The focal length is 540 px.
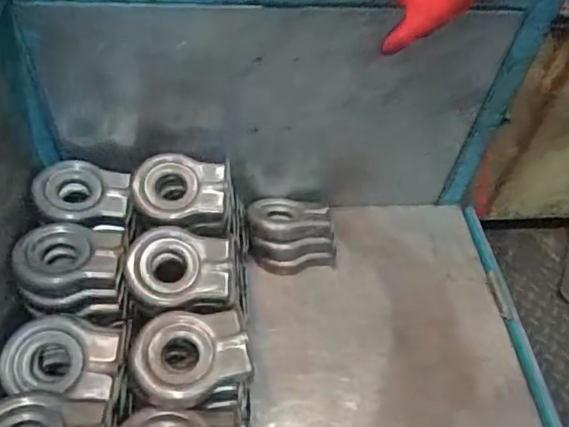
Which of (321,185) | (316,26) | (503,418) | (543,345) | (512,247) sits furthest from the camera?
(512,247)

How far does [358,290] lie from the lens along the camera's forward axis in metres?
0.785

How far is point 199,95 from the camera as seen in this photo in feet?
2.243

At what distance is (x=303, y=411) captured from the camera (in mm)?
668

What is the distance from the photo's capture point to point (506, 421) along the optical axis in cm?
68.0

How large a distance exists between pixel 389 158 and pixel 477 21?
0.789 ft

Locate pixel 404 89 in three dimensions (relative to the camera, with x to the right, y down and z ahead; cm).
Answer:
(15.3, -15.8, 68.8)

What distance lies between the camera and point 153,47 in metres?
0.612

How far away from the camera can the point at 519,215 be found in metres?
1.229

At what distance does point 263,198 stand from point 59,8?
0.403 m

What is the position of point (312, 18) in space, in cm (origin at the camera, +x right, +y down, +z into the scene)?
(3.1, -21.6, 60.0)

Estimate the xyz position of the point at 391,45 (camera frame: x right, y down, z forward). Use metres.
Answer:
(0.114, -0.179, 0.576)

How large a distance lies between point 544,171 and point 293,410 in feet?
2.539

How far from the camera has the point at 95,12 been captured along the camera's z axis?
1.852ft

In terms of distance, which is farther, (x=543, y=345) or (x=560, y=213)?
(x=560, y=213)

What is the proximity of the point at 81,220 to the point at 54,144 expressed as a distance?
0.100 metres

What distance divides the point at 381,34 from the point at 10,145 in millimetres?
454

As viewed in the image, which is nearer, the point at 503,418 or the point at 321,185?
the point at 503,418

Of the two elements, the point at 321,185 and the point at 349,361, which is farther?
the point at 321,185

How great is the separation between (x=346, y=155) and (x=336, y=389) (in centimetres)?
32.5

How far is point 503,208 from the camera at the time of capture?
121.0 centimetres

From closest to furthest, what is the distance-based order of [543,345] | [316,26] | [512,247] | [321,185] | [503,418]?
[316,26] → [503,418] → [321,185] → [543,345] → [512,247]

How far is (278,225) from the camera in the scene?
76.8 centimetres
